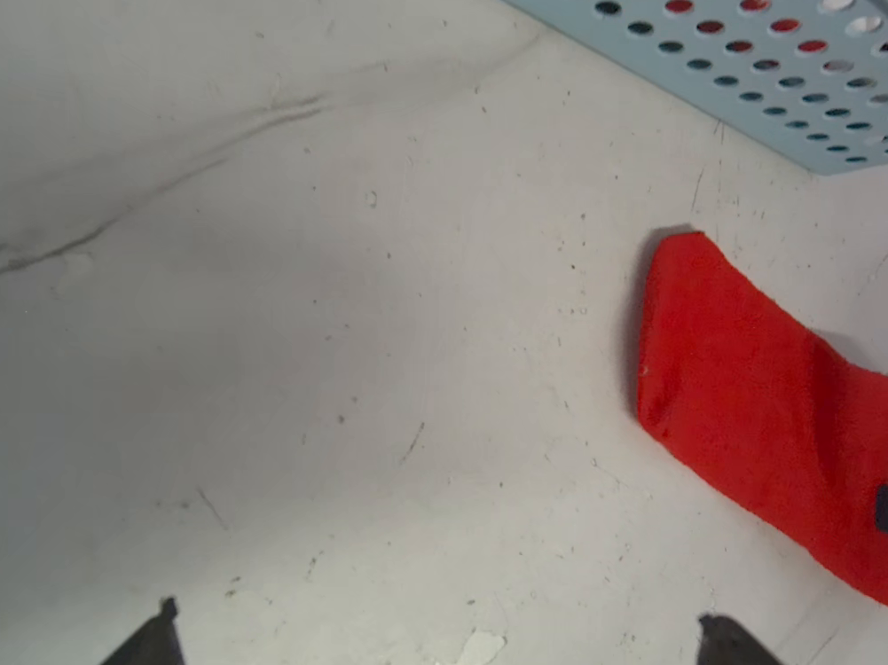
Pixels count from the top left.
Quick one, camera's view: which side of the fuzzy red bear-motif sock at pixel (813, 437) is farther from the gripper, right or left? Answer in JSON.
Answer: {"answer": "right"}
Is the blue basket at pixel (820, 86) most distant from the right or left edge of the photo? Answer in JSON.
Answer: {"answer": "left"}
